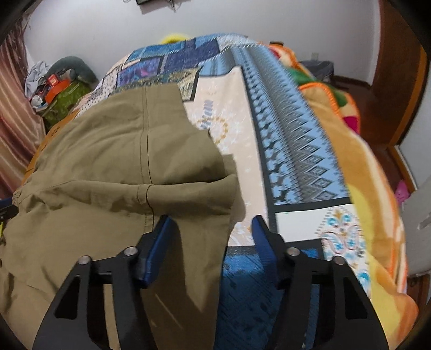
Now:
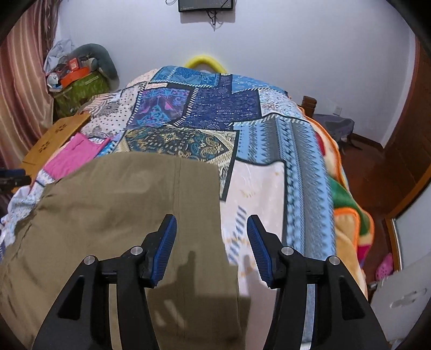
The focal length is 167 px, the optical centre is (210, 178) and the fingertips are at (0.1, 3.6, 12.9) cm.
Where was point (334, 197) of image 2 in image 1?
[296, 79]
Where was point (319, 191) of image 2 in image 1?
[278, 77]
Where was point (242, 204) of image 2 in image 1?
[208, 98]
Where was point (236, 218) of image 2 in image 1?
[204, 107]
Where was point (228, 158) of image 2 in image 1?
[192, 77]
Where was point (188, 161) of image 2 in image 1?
[153, 86]
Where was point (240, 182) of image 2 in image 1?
[205, 88]
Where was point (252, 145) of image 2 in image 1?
[213, 67]
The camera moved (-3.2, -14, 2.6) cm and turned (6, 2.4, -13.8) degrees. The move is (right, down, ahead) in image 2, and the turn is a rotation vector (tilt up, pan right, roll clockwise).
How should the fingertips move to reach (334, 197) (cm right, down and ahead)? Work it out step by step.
Same point in image 1: (296, 79)
Lens distortion: too large to triangulate
Estimated depth ≈ 21.7 cm
Right of the camera ≈ 20.5 cm
Down from the camera ≈ 3.1 cm
From the fingertips = (right, down, depth) − fingertips = (20.5, 3.1, 21.7) − (0.1, 3.6, 12.9) = (20.4, -0.5, 8.8) cm
Would closing now pinch that exact spot? no
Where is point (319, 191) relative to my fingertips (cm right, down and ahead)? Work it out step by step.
Same point in image 1: (278, 77)
Lens distortion: too large to triangulate
Estimated depth ≈ 22.8 cm
Right of the camera ≈ 17.7 cm
Down from the camera ≈ 2.1 cm
From the fingertips = (right, down, depth) − fingertips = (17.7, 2.1, 22.8) − (0.1, 3.6, 12.9) = (17.6, -1.5, 9.9) cm
Would closing now pinch that exact spot? no
